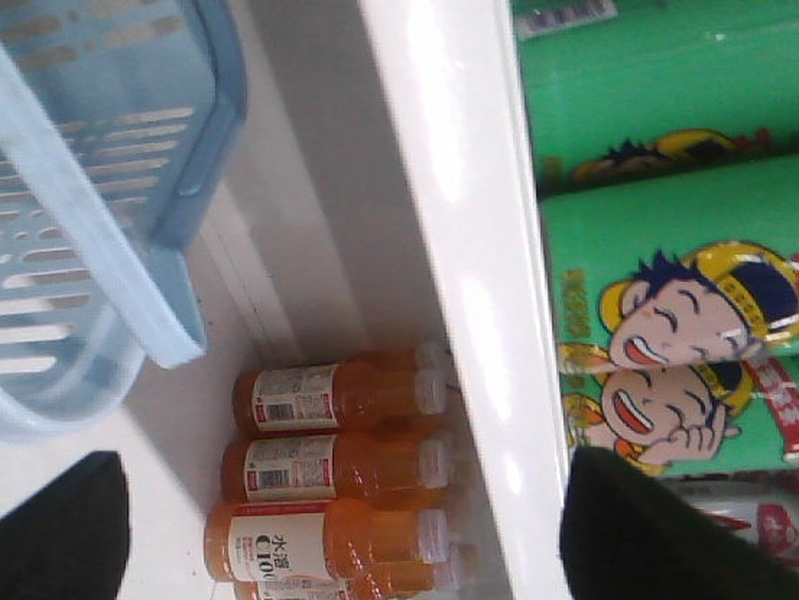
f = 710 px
The end effector points straight at the basket after shifting 14.1 centimetres to the left and 2.9 centimetres up.
The remaining forward travel before the fingers are even with the basket is 29.2 centimetres.
